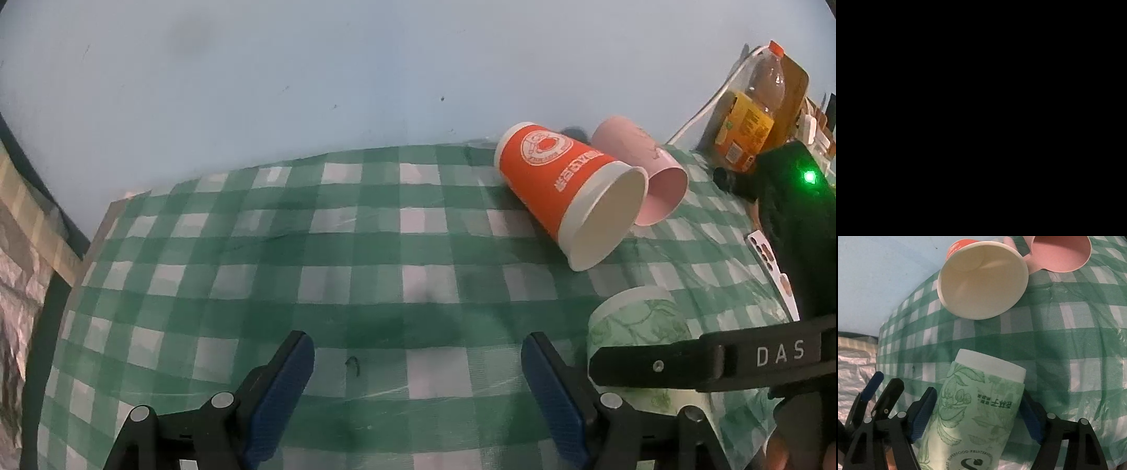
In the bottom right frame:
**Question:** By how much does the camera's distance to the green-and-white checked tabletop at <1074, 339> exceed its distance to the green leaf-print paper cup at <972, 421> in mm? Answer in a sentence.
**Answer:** The green-and-white checked tabletop at <1074, 339> sits deeper in the scene than the green leaf-print paper cup at <972, 421>, by 25 mm.

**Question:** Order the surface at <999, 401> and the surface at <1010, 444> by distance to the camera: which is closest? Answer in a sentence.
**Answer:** In the comparison between the surface at <999, 401> and the surface at <1010, 444>, the closer to the camera is the surface at <999, 401>.

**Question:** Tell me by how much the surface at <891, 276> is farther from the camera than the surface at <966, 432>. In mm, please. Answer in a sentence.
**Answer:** From the viewpoint, the surface at <891, 276> is farther than the surface at <966, 432> by approximately 137 mm.

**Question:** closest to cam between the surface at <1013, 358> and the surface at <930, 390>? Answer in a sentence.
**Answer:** In the comparison between the surface at <1013, 358> and the surface at <930, 390>, the closer to the camera is the surface at <930, 390>.

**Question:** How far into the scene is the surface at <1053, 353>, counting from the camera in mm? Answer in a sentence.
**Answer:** The surface at <1053, 353> has a depth from the camera of 104 mm.

